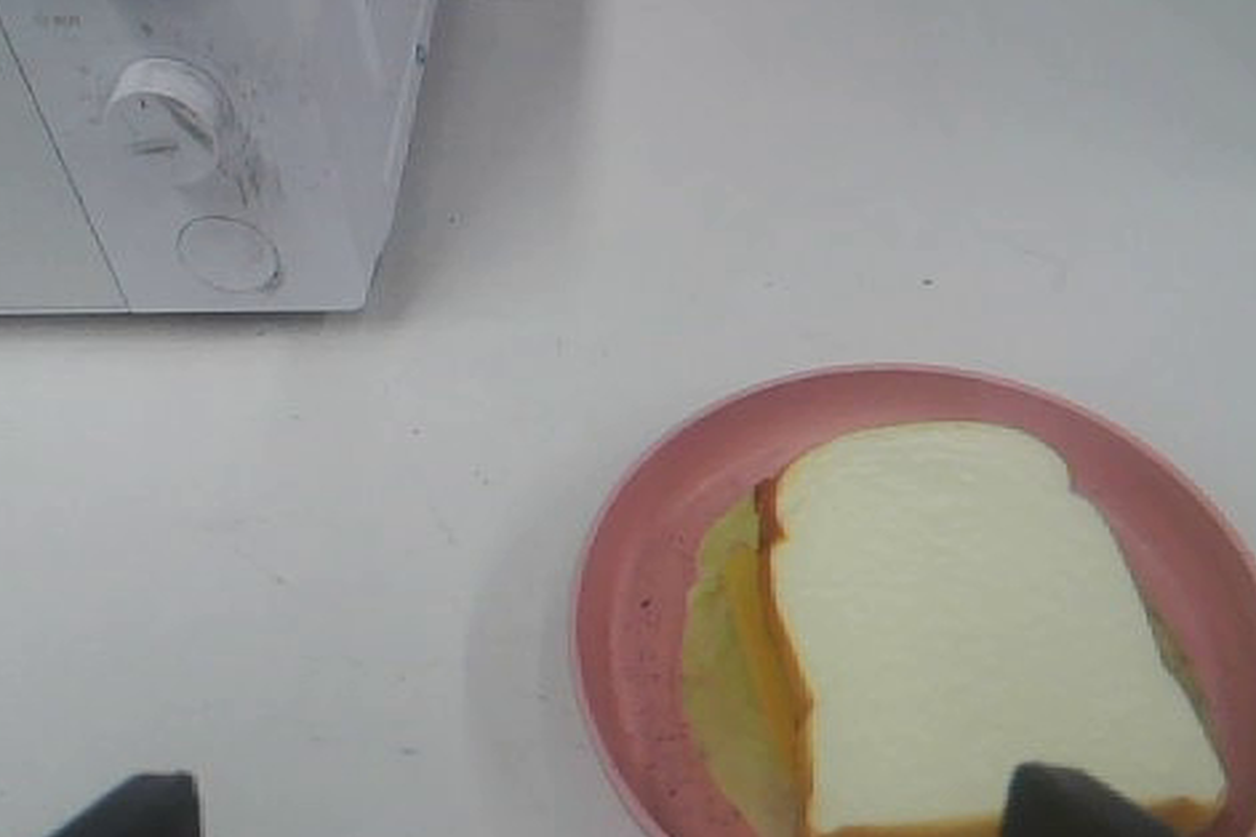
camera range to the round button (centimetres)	48.9
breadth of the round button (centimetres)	3.5
